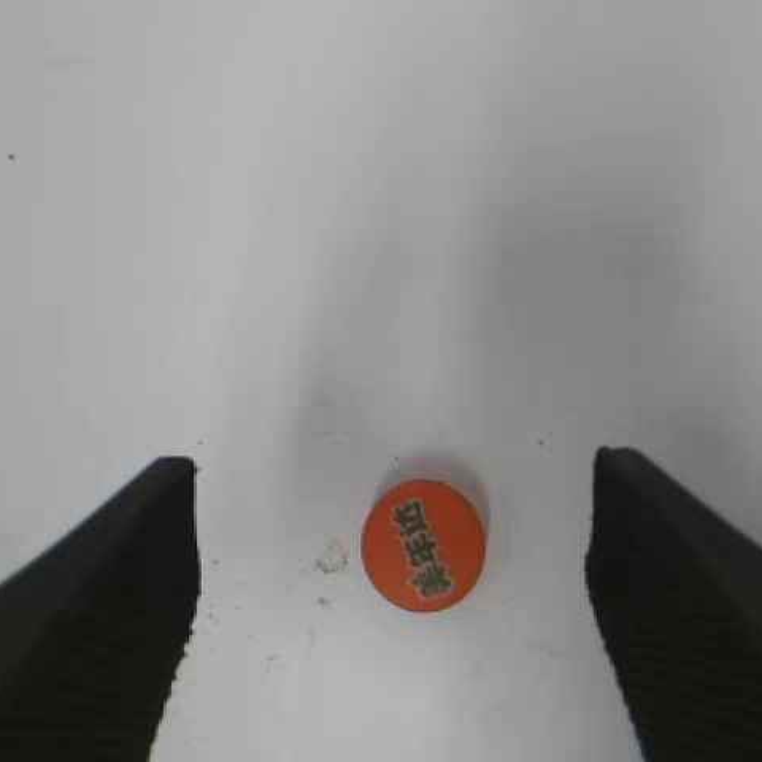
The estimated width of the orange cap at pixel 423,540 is 2.8 cm.
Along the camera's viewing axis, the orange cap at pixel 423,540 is 16.9 cm out.
